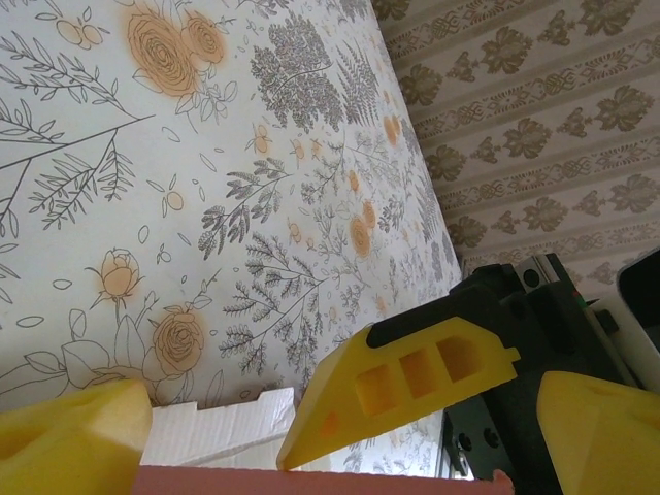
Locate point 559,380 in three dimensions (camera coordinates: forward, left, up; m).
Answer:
(0.086, -0.049, -0.028)

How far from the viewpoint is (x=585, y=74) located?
0.585m

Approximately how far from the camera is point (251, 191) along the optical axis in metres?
0.243

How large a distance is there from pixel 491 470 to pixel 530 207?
2.137 ft

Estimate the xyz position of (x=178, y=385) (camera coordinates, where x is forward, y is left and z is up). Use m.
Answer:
(0.171, 0.066, -0.059)

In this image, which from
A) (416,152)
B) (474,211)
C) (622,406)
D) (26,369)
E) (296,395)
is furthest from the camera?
(474,211)

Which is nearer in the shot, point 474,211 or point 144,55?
point 144,55

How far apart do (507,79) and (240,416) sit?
63.4 cm

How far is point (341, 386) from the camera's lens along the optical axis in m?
0.101

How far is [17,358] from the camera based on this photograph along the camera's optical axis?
122mm

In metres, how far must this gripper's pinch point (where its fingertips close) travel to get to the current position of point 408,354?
0.022

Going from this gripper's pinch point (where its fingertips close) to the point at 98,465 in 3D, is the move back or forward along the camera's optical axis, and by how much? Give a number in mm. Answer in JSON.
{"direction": "back", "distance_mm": 17}

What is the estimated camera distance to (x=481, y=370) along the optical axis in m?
0.103

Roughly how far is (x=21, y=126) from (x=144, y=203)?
0.051 metres

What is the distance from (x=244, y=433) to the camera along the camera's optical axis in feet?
0.636

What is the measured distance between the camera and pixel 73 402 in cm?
8.1

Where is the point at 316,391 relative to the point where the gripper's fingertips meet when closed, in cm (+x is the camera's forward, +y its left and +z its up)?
(1.1, 0.6, -0.3)

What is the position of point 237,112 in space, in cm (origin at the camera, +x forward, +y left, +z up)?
(24.8, 5.9, 8.4)

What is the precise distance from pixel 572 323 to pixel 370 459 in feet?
0.785

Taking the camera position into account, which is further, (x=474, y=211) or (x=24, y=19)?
(x=474, y=211)

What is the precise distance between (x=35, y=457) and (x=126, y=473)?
0.028 m

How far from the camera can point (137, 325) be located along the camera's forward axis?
0.160 metres

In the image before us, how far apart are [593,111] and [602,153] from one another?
0.068 m

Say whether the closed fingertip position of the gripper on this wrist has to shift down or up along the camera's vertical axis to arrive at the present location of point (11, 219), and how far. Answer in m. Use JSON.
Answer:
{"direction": "up", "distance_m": 0.044}

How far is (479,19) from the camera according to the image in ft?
1.956

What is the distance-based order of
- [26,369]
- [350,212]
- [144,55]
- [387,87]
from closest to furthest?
[26,369] < [144,55] < [350,212] < [387,87]

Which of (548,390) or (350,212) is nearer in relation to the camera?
(548,390)
